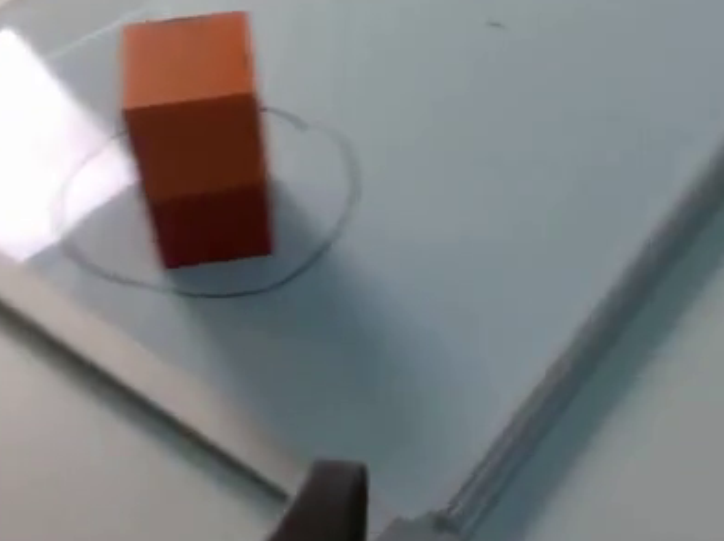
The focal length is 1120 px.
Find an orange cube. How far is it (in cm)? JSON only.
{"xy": [190, 103], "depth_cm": 41.6}
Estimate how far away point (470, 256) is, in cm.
49.6
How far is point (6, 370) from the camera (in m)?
0.464
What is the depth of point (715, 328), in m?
0.478
